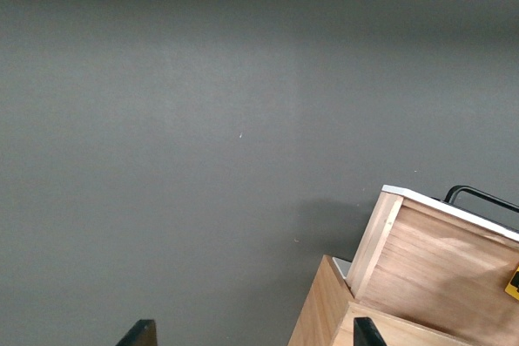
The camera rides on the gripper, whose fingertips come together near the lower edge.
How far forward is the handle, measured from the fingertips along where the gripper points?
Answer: Close to 0.286 m.
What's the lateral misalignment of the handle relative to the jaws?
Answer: My estimate is 0.244 m right.
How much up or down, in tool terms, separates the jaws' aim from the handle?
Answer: 0.068 m up in the tool frame.
